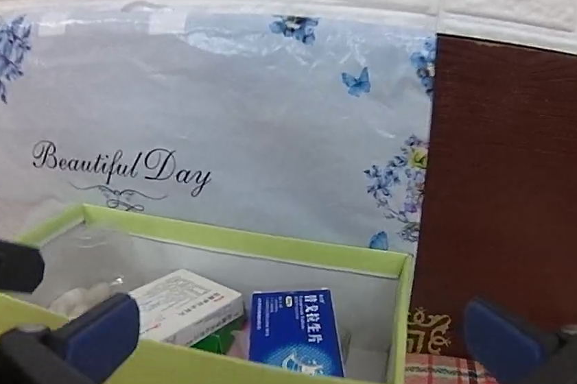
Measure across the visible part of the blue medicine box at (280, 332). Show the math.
Physical span: about 5.5 cm
Edges: (250, 332), (337, 332)
Span in pixels = 337 - 250 = 87 px
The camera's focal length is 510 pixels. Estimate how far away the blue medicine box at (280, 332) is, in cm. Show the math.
Depth = focal length * physical span / span in pixels = 510 * 5.5 / 87 = 32.2 cm
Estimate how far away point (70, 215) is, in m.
0.396
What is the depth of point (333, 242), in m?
0.370
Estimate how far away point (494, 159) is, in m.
0.327
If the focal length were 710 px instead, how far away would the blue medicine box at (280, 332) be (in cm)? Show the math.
Depth = focal length * physical span / span in pixels = 710 * 5.5 / 87 = 44.9 cm
